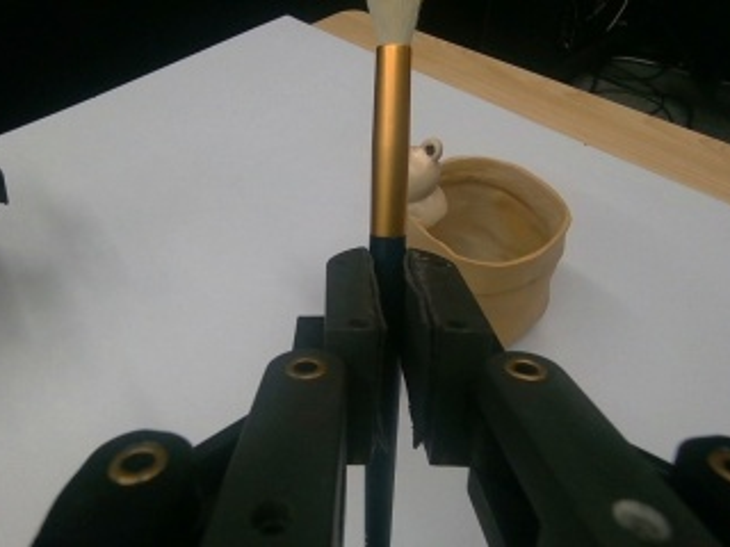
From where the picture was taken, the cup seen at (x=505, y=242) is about 276 mm away.
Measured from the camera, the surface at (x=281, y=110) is 452 mm away.
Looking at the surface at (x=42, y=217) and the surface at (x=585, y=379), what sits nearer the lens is the surface at (x=585, y=379).
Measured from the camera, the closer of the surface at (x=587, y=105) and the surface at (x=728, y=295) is the surface at (x=728, y=295).
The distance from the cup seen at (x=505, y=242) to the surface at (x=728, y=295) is 127 mm.
